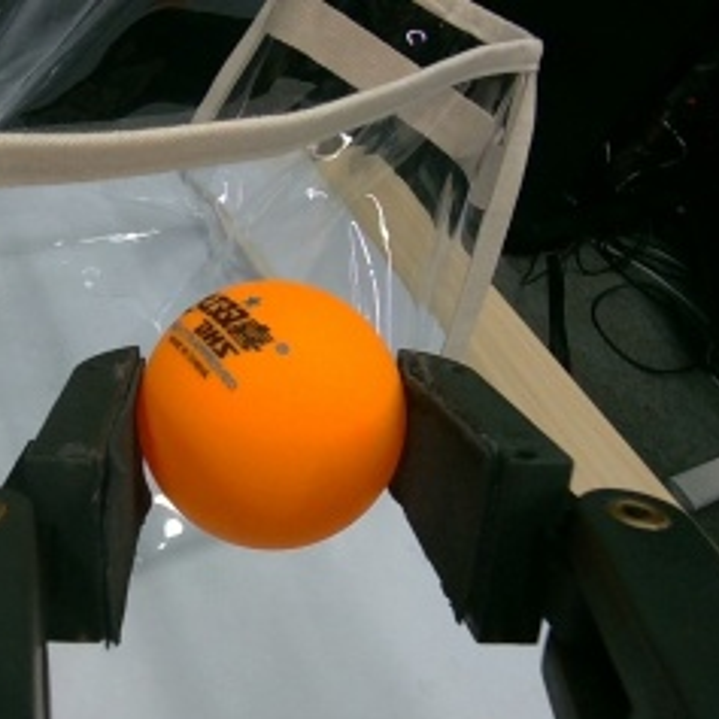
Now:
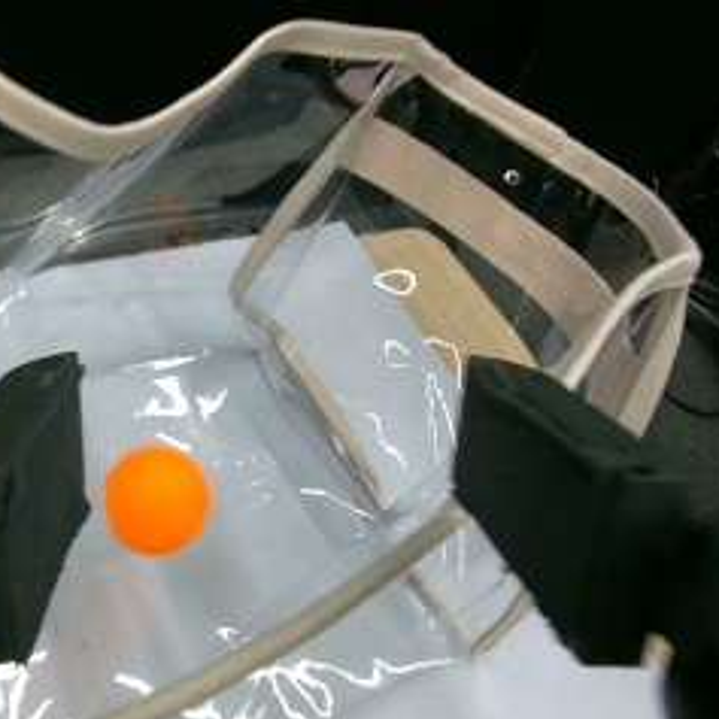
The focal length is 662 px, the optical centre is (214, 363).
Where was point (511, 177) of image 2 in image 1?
[412, 37]
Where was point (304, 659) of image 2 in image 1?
hidden
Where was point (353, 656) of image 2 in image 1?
hidden
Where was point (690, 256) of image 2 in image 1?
[531, 41]
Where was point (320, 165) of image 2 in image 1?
[250, 34]
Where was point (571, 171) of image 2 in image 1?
[463, 26]
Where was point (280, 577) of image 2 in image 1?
hidden
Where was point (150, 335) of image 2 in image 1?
[106, 216]
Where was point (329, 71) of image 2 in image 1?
out of view
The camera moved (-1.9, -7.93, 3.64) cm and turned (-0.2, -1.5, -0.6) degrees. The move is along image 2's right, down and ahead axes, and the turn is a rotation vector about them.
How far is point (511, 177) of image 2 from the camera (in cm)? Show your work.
In image 1: (412, 37)
Lens distortion: small
Without the rotation = (412, 37) rotated by (0.2, 1.5, 0.6) degrees = (435, 34)
Disparity in y = 34 - 177 = -143 px
Pixels from centre = 34 - 363 = -329 px
Depth = (focal length * move down - pixels from centre * move ahead) / disparity = (662 * (-7.93) - (-329) * 3.64) / (-143) = (-5249.66 - (-1197.56)) / (-143) = -4052.1 / (-143) = 28.3 cm
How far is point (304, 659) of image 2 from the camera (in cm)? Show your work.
In image 1: hidden, so can't triangulate
Depth by eye ~ 29.7 cm
